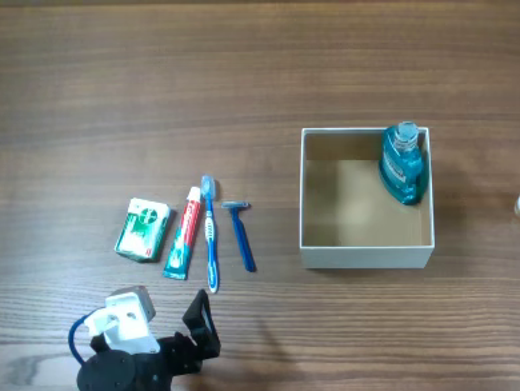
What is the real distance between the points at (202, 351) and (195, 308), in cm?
5.5
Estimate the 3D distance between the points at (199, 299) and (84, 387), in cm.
19.7
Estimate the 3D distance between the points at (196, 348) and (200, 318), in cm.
5.0
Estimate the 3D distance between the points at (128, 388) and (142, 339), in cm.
12.3
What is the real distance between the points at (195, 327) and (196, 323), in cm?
0.8
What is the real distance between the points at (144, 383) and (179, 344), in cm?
8.3
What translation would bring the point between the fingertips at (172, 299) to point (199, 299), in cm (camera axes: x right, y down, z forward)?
4.4, -0.4, -4.2
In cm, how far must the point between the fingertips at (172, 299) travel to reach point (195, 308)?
8.0
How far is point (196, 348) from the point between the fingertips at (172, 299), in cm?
9.1
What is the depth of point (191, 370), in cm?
73.3
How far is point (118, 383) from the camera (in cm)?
58.5
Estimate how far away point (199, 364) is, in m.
0.725
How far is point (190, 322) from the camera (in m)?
0.714
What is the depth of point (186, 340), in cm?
70.4
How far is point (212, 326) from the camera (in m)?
0.760
